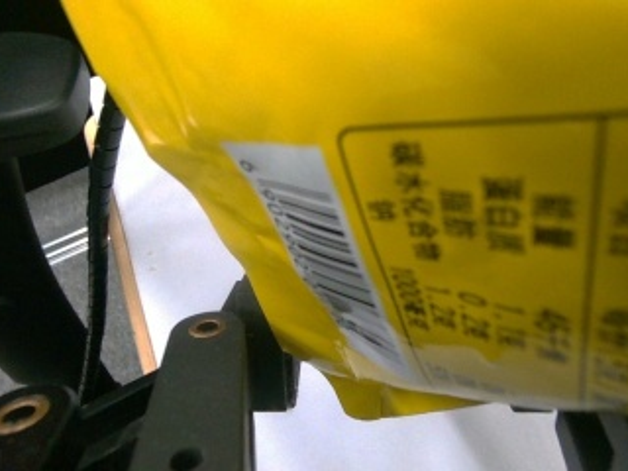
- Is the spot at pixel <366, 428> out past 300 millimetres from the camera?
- no
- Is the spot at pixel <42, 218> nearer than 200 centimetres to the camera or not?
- yes
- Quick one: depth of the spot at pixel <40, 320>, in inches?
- about 12.4 inches
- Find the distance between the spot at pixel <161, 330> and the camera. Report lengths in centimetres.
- about 19.0 centimetres
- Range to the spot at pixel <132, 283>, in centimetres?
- about 20.9 centimetres
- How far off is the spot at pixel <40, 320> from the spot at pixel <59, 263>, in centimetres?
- about 89.3 centimetres
